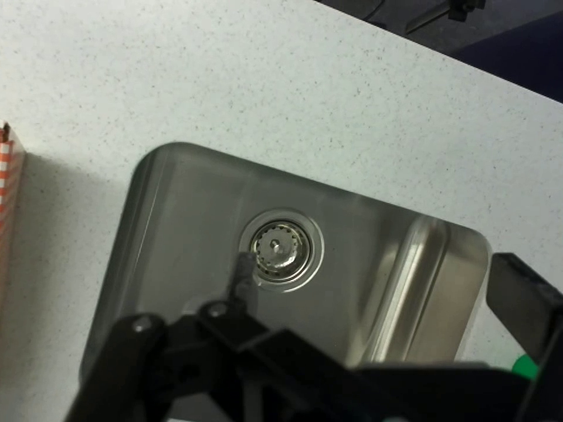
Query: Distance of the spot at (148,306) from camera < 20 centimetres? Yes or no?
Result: no
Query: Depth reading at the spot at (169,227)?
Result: The camera is 53.9 centimetres from the spot at (169,227).
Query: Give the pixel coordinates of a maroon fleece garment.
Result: The camera can't see the maroon fleece garment from here.
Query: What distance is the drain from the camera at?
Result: Around 59.1 centimetres.
